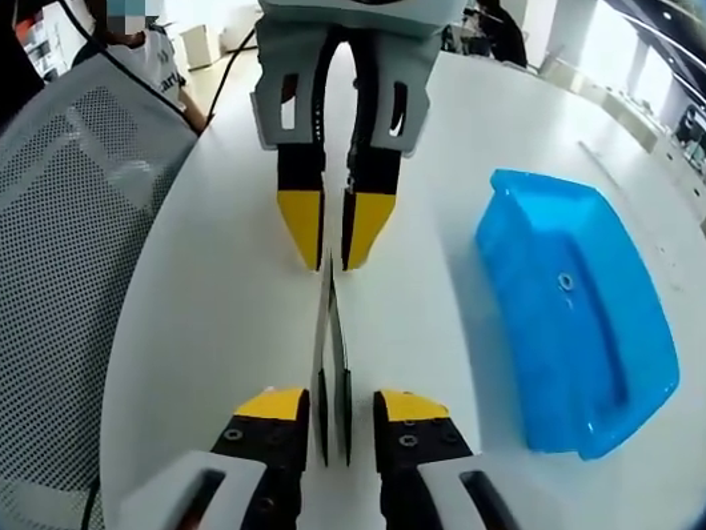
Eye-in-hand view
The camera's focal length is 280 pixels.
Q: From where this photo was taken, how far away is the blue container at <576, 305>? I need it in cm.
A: about 15.6 centimeters
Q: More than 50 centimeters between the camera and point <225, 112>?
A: no
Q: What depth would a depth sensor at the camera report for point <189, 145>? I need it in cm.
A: about 24.8 centimeters
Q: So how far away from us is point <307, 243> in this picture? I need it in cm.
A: about 14.1 centimeters
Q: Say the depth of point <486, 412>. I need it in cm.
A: about 12.2 centimeters
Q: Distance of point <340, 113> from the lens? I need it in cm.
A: about 28.8 centimeters
